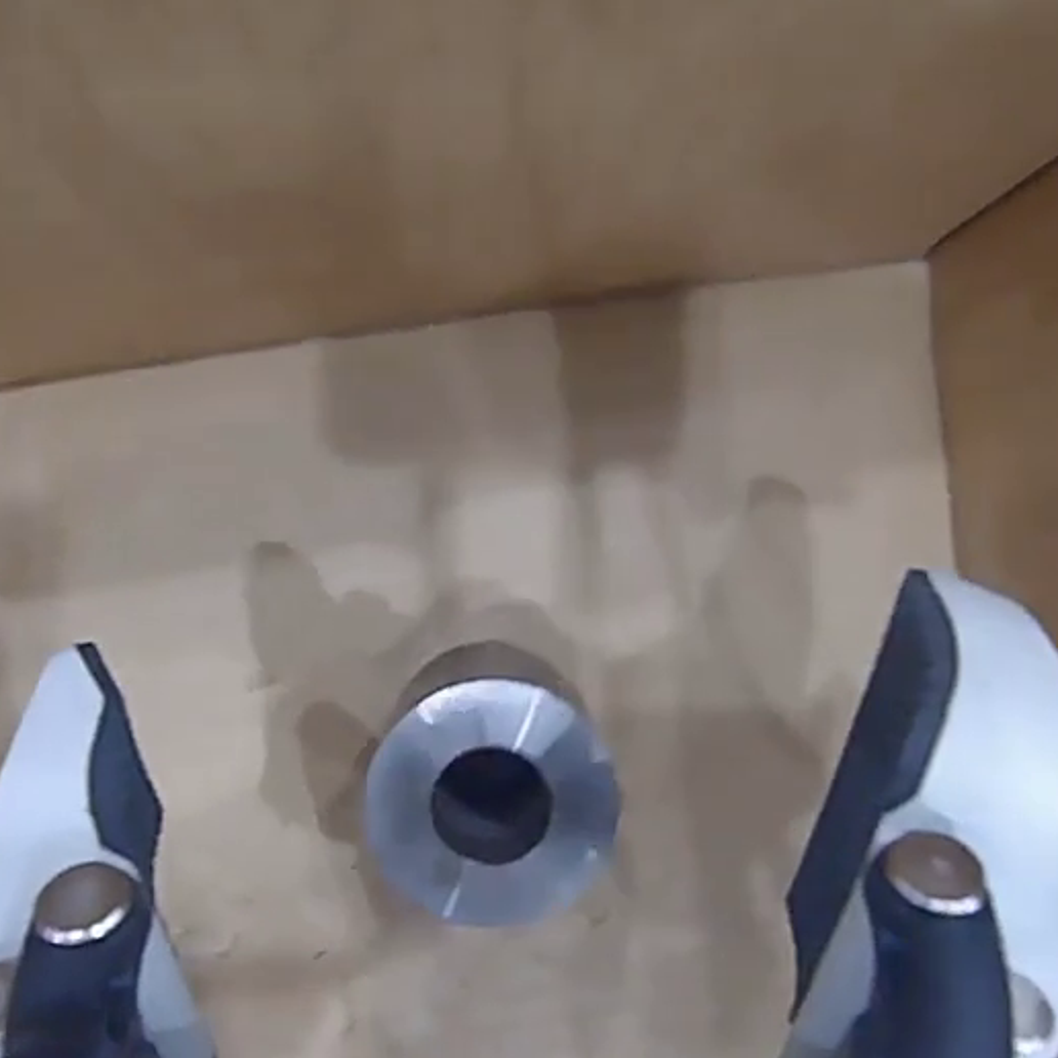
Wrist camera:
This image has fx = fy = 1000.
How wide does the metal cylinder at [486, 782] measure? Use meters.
I'd say 0.039 meters.
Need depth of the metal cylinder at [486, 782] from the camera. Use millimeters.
Around 161 millimeters.
